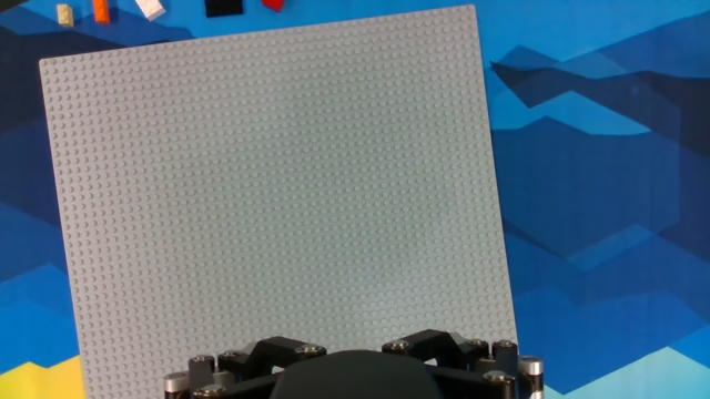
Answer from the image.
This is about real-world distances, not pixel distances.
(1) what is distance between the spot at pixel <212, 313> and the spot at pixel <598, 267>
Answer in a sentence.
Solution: I get 348 mm.
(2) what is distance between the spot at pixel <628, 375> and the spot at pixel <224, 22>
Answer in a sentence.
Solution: I get 480 mm.
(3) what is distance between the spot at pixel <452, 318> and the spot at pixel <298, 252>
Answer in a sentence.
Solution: I get 149 mm.
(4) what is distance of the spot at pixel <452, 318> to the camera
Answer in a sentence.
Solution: I'd estimate 450 mm.
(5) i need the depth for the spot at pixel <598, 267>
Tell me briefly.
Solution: 453 mm from the camera.
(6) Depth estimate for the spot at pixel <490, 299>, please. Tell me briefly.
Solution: Somewhere near 449 mm.
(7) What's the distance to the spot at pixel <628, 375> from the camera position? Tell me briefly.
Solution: Approximately 455 mm.
